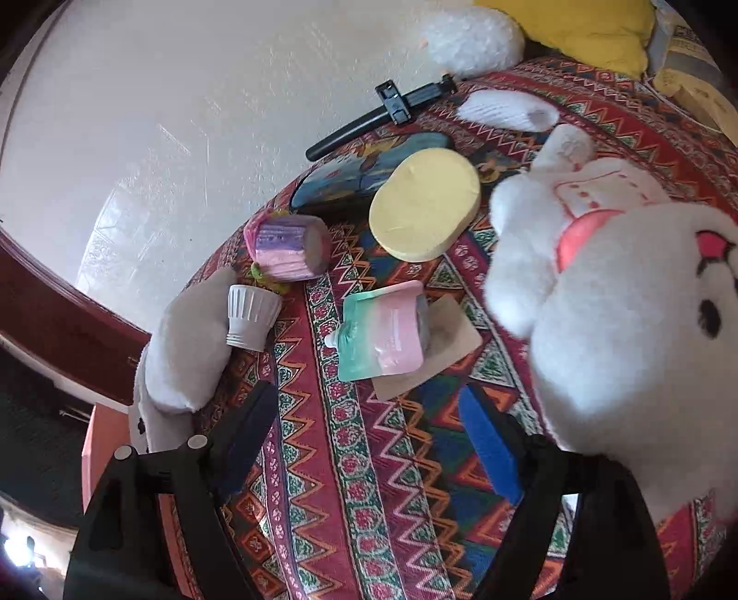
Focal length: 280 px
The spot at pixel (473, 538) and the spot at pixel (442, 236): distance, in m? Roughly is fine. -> 0.21 m
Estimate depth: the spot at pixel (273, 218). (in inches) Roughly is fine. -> That's 10 in.
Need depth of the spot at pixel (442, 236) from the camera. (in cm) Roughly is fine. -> It's 21 cm away.
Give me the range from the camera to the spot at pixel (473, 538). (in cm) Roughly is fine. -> Around 11 cm.
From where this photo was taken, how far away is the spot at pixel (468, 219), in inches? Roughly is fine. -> It's roughly 8 in from the lens.
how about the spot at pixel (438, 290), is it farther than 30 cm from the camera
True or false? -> false
